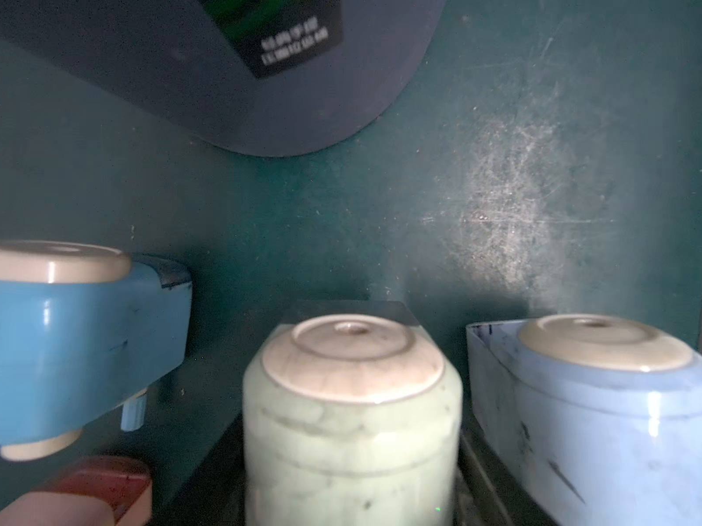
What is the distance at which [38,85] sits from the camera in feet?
0.591

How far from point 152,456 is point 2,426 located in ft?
0.341

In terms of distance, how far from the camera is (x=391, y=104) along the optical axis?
0.167m

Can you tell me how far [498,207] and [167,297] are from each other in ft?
0.611

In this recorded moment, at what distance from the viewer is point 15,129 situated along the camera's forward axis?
0.599ft

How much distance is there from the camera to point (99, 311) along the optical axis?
118mm

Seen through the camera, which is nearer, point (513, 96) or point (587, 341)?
point (587, 341)

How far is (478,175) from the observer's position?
0.545 ft

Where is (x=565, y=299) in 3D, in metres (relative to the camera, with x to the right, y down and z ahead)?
(0.121, 0.019, 0.167)

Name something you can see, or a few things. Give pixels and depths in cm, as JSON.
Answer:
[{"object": "pale green sharpener", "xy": [350, 410], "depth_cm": 5.9}]

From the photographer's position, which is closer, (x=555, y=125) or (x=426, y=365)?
(x=426, y=365)

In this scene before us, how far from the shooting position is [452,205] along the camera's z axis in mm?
168

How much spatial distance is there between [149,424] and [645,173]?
322 millimetres

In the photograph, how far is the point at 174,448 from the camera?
0.615 ft

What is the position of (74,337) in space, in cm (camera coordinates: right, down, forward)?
(-10.5, 2.7, 11.2)

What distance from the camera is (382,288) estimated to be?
6.81 inches

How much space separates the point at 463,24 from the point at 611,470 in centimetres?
19.6

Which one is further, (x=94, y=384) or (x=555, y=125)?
(x=555, y=125)
